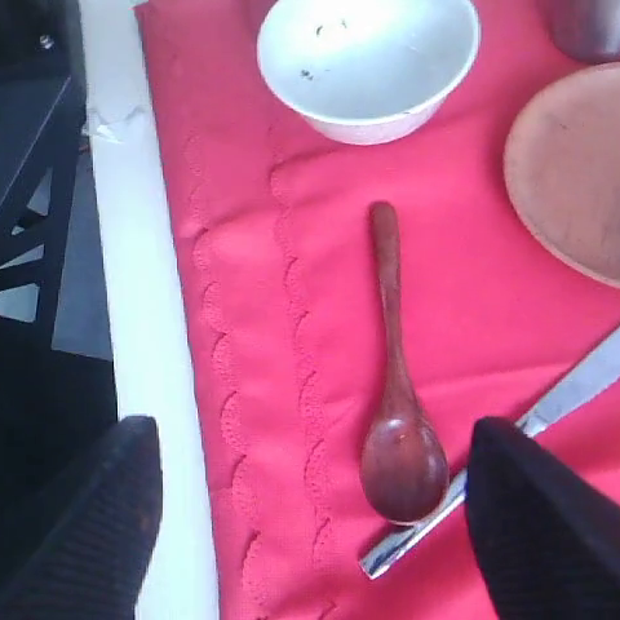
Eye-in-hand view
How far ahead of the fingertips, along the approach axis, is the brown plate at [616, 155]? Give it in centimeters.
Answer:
26.6 centimeters
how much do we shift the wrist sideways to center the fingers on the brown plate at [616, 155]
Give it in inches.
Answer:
right 6.9 inches
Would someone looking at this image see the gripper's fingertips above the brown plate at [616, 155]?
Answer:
no
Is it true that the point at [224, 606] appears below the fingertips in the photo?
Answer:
yes
